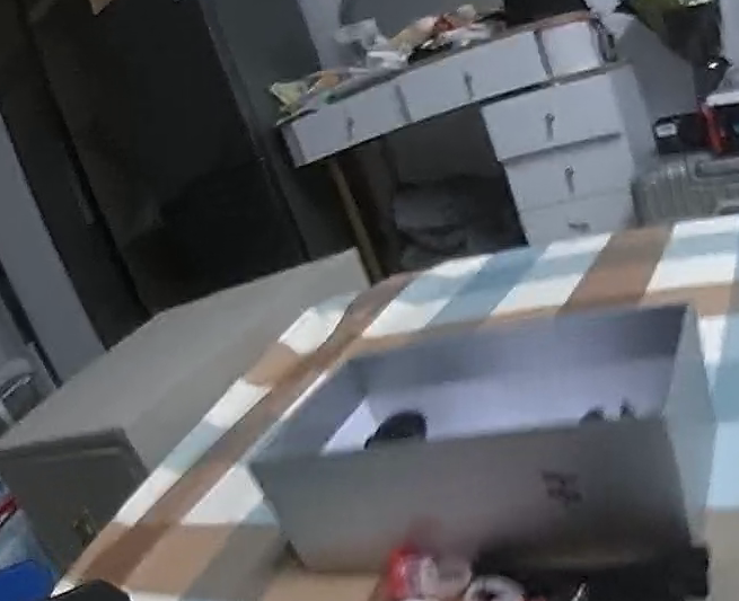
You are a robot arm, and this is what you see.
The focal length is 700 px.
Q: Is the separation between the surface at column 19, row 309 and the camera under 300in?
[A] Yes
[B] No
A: [A]
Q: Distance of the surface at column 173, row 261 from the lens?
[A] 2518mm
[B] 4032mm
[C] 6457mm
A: [A]
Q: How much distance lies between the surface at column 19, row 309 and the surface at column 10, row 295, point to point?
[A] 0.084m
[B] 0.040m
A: [A]
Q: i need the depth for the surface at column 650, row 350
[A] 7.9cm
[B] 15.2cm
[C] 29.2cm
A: [C]
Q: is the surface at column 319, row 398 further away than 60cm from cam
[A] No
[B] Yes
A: [A]
